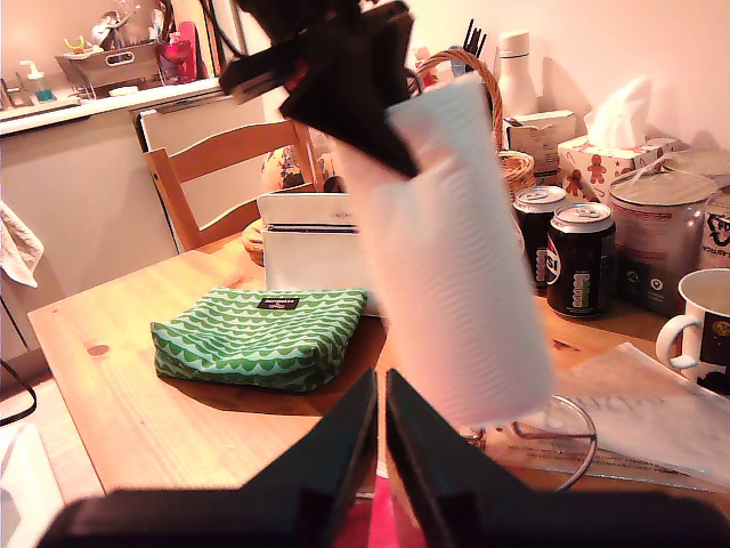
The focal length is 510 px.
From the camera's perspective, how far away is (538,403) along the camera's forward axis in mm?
333

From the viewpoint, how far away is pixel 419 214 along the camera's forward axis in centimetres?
30.4

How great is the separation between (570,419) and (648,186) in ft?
0.911

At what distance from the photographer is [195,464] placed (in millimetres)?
453

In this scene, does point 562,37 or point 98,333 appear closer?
point 98,333

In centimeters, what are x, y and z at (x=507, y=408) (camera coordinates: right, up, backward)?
(8.5, -8.3, -32.7)

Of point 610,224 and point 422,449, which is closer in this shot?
point 422,449

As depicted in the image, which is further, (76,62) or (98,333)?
(76,62)

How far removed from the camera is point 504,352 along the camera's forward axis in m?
0.318

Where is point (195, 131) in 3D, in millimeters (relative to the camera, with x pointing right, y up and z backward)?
(-633, 518, -1850)

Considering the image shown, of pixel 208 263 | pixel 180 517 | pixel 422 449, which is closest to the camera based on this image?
pixel 180 517

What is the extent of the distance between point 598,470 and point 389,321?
0.646 ft

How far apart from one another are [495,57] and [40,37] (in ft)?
5.692

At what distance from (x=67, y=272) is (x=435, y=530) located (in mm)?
2023

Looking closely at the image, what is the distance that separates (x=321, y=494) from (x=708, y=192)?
1.894 ft

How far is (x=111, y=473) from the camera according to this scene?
17.93 inches

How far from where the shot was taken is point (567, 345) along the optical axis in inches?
20.81

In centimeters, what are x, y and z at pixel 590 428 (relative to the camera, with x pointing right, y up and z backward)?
(17.9, -12.5, -42.7)

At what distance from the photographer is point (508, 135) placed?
0.742 meters

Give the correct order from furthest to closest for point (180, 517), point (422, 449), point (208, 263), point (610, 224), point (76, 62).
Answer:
point (76, 62), point (208, 263), point (610, 224), point (422, 449), point (180, 517)

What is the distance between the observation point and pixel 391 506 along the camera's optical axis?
1.266ft

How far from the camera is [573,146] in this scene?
0.707 metres

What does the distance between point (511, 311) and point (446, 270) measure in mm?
48
